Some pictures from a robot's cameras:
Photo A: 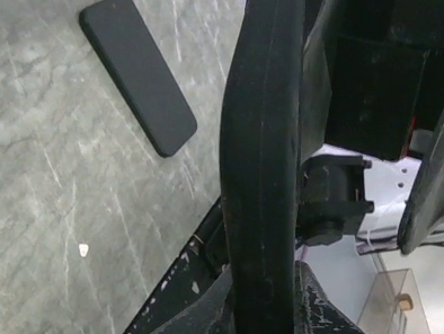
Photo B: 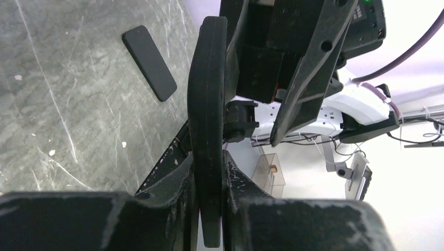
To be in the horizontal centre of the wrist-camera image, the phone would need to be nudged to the right.
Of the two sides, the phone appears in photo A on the left.
